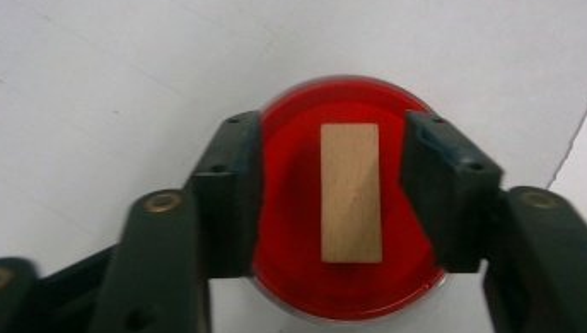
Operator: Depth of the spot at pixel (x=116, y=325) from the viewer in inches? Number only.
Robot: 1.8
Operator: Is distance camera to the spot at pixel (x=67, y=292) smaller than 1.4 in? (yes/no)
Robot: no
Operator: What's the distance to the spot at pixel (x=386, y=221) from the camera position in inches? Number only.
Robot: 4.5
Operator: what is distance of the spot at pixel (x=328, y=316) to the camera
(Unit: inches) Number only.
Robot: 4.3
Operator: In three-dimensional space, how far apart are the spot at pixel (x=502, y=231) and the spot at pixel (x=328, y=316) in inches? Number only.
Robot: 2.5
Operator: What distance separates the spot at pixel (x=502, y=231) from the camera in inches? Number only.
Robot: 2.5
